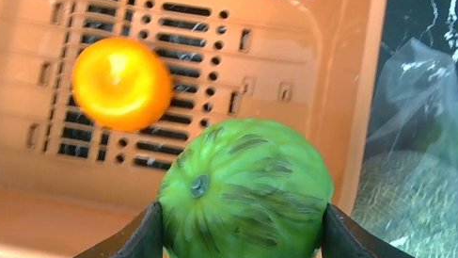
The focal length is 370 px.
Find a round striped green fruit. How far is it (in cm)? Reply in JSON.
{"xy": [245, 205], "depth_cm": 12.6}
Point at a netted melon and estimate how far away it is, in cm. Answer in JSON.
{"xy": [424, 207], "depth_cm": 25.2}
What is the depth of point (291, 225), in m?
0.127
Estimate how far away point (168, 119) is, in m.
0.361
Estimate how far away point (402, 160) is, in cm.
27.6
